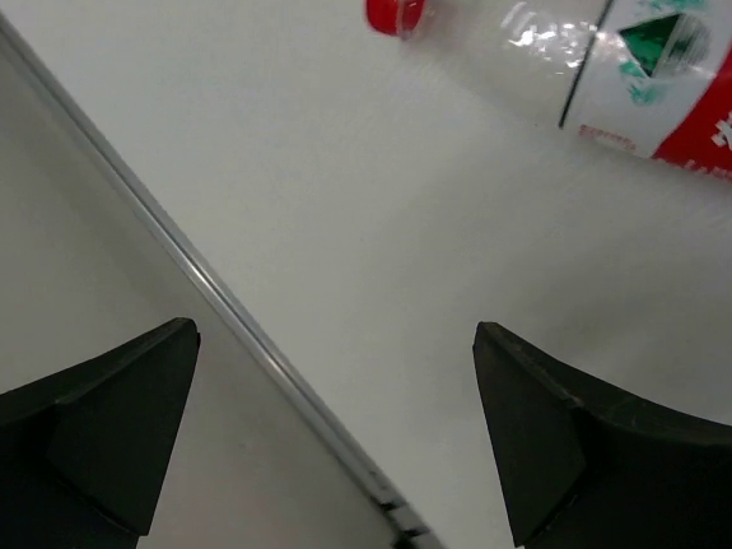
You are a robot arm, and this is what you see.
From the camera's point of view, how much farther is the metal rail seen at x=246, y=335 than the surface at x=410, y=8?
Answer:
0.222 m, approximately.
Of the surface at x=210, y=511 and the surface at x=625, y=306, is the latter farther from the camera? Yes or no?
Answer:
No
the depth at the surface at x=270, y=356?
Answer:
It's about 0.438 m away.
From the camera, how far is the surface at x=556, y=438?
Answer:
The camera is 0.088 m from the surface at x=556, y=438.
How long would a straight line from the surface at x=625, y=306 to the metal rail seen at x=246, y=335 be?
Answer:
My estimate is 0.308 m.
Does the gap between the lens and the surface at x=112, y=105 exceed 0.3 m? Yes or no?
Answer:
Yes
